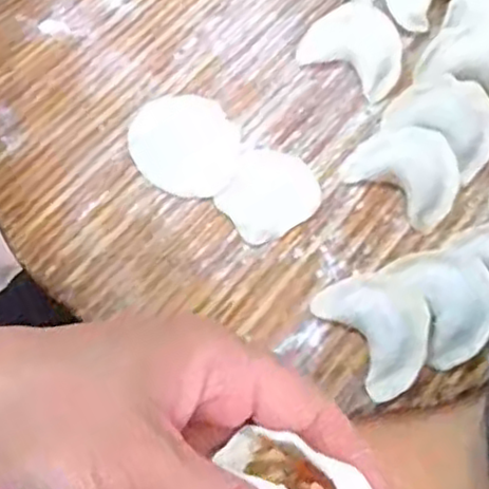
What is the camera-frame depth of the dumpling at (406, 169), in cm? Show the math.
Opposite edges: (358, 146), (452, 207)
Real size across the view ≈ 5.7 cm
Size in pixels = √((452 - 358)² + (207 - 146)²) = 112 px
Focal length ≈ 730 px
Distance = focal length · real size / size in pixels = 730 · 5.7 / 112 = 37.2 cm
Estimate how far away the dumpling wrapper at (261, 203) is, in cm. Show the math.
Opposite edges: (232, 224), (306, 164)
Real size across the view ≈ 4.9 cm
Size in pixels = √((306 - 232)² + (224 - 164)²) = 95 px
Distance = focal length · real size / size in pixels = 730 · 4.9 / 95 = 37.7 cm
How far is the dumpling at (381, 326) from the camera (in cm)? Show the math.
Opposite edges: (334, 283), (407, 390)
Real size across the view ≈ 6.0 cm
Size in pixels = √((407 - 334)² + (390 - 283)²) = 130 px
Distance = focal length · real size / size in pixels = 730 · 6.0 / 130 = 33.7 cm
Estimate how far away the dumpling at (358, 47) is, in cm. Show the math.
Opposite edges: (309, 27), (399, 76)
Real size across the view ≈ 5.7 cm
Size in pixels = √((399 - 309)² + (76 - 27)²) = 102 px
Distance = focal length · real size / size in pixels = 730 · 5.7 / 102 = 40.8 cm
